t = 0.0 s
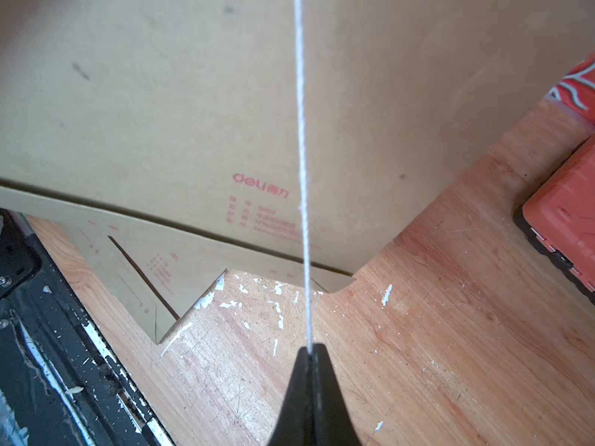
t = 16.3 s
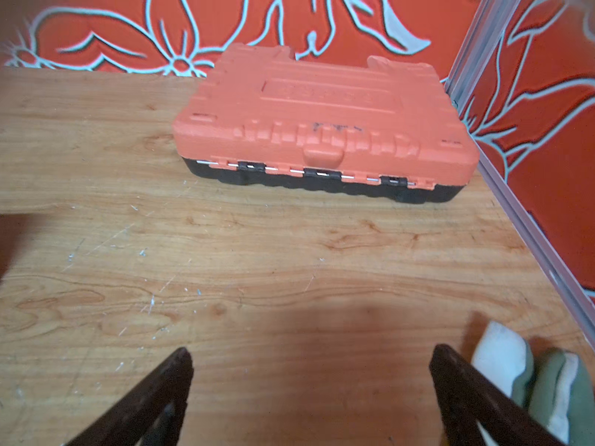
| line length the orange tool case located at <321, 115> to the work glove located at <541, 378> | 235mm |
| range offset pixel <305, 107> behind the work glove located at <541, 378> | 97mm |
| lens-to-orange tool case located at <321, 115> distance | 231mm |
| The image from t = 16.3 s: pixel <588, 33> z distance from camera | 225mm |
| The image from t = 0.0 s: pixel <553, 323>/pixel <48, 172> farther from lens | pixel <553, 323> |
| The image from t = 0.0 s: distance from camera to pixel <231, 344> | 328mm |
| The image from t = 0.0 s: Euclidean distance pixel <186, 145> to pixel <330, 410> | 95mm |
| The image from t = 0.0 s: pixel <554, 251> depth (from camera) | 304mm |
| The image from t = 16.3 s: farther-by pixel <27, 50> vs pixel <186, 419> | 263mm |
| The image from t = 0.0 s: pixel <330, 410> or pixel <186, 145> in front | pixel <330, 410> |
